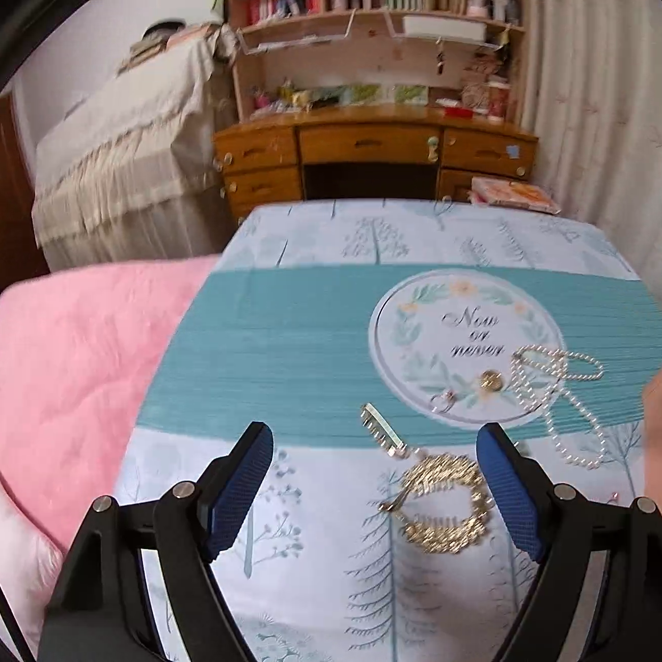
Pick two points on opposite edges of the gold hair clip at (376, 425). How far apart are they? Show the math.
Physical size ≈ 5.3 cm
Edges: (361, 407), (404, 458)
Size in the image = √((404 - 361)² + (458 - 407)²) = 67 px
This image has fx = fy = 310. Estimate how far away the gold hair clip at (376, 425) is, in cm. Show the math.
Distance from the camera = focal length · physical size / size in the image = 310 · 5.3 / 67 = 24.5 cm
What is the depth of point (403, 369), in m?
0.273
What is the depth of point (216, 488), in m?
0.071
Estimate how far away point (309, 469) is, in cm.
21.6
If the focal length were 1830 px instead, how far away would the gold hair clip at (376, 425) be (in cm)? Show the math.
Distance from the camera = focal length · physical size / size in the image = 1830 · 5.3 / 67 = 144.8 cm
